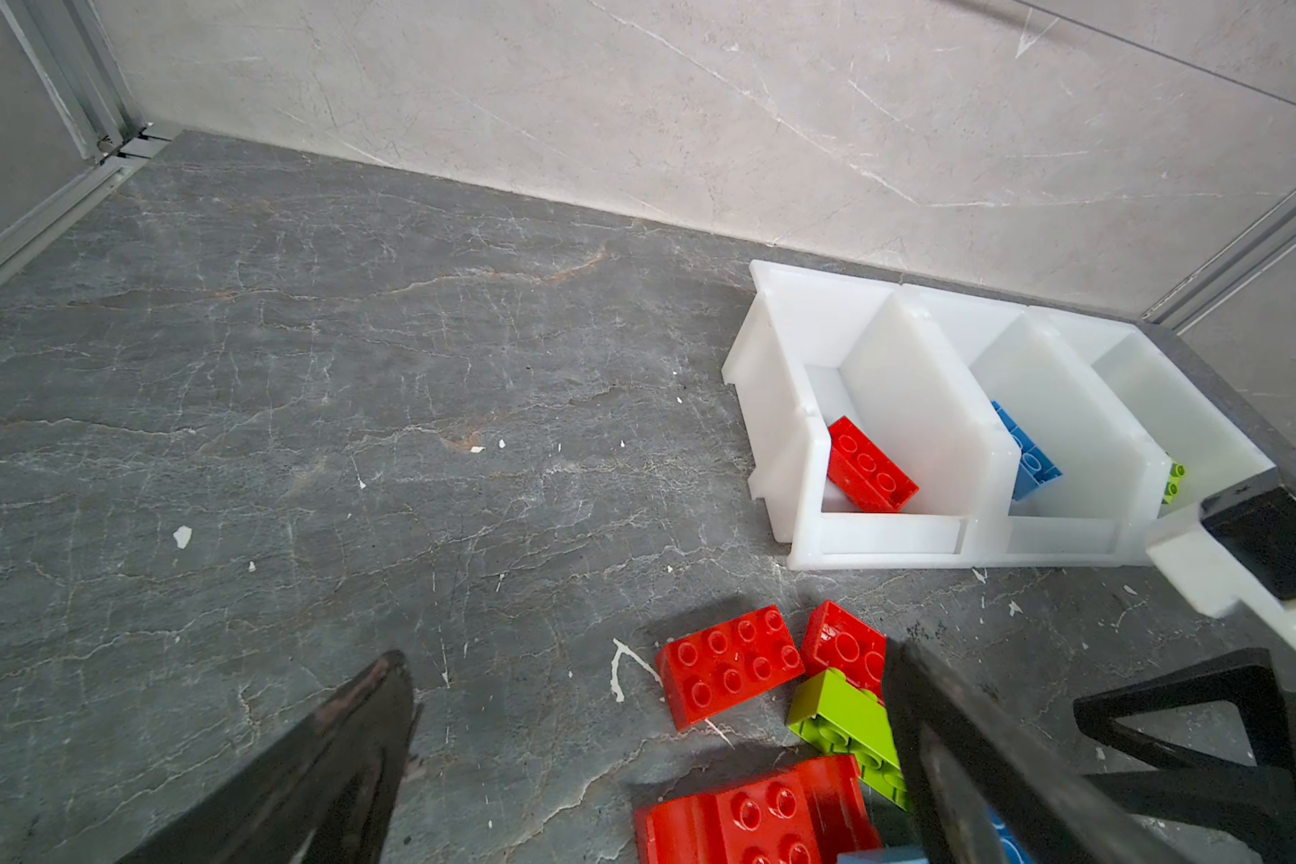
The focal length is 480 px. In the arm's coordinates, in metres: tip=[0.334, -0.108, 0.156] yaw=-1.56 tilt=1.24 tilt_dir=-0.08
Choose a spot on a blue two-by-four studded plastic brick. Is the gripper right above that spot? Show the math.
Blue two-by-four studded plastic brick: at (1037, 472)
Where the gripper would land: (568, 801)
Offset right in the image ≈ 0.290 m
Offset up in the image ≈ 0.164 m
Image right, in the arm's axes = (cos(yaw), sin(yaw)) = (cos(-1.56), sin(-1.56)) = (0.011, -1.000)
Image up, in the arm's axes = (-sin(yaw), cos(yaw)) = (1.000, 0.011)
Move = offset right × image right + offset up × image up = 0.290 × (0.011, -1.000) + 0.164 × (1.000, 0.011) = (0.167, -0.288) m
Goal = tip + move = (0.334, -0.108) + (0.167, -0.288) = (0.501, -0.396) m
Length of the move = √(0.167² + (-0.288)²) = 0.333 m
Lined up (within 0.02 m)? 0.333 ≥ 0.02, so no
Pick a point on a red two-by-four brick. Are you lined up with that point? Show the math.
Red two-by-four brick: at (734, 661)
Where the gripper would land: (568, 801)
Offset right in the image ≈ 0.069 m
Offset up in the image ≈ 0.047 m
Image right, in the arm's axes = (cos(yaw), sin(yaw)) = (cos(-1.56), sin(-1.56)) = (0.011, -1.000)
Image up, in the arm's axes = (-sin(yaw), cos(yaw)) = (1.000, 0.011)
Move = offset right × image right + offset up × image up = 0.069 × (0.011, -1.000) + 0.047 × (1.000, 0.011) = (0.048, -0.068) m
Goal = tip + move = (0.334, -0.108) + (0.048, -0.068) = (0.382, -0.176) m
Length of the move = √(0.048² + (-0.068)²) = 0.083 m
Lined up (within 0.02 m)? 0.083 ≥ 0.02, so no
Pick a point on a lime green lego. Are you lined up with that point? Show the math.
Lime green lego: at (835, 718)
Where the gripper would land: (568, 801)
Offset right in the image ≈ 0.107 m
Offset up in the image ≈ 0.024 m
Image right, in the arm's axes = (cos(yaw), sin(yaw)) = (cos(-1.56), sin(-1.56)) = (0.011, -1.000)
Image up, in the arm's axes = (-sin(yaw), cos(yaw)) = (1.000, 0.011)
Move = offset right × image right + offset up × image up = 0.107 × (0.011, -1.000) + 0.024 × (1.000, 0.011) = (0.025, -0.107) m
Goal = tip + move = (0.334, -0.108) + (0.025, -0.107) = (0.359, -0.215) m
Length of the move = √(0.025² + (-0.107)²) = 0.110 m
Lined up (within 0.02 m)? 0.110 ≥ 0.02, so no
